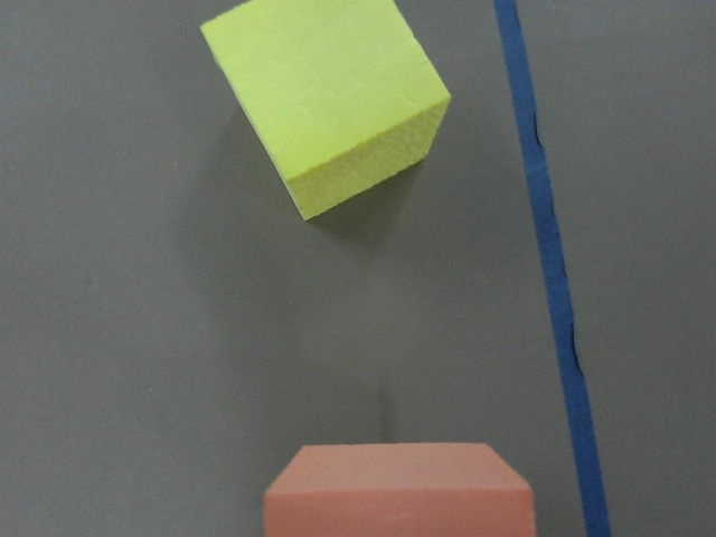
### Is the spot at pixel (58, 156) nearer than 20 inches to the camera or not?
Yes.

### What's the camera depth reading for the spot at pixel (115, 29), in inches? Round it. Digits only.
10

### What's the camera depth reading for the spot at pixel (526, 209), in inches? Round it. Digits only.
10

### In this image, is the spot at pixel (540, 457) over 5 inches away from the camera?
Yes.

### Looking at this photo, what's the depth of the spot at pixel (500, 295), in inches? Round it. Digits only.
10

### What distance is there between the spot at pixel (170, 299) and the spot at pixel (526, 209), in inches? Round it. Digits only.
7

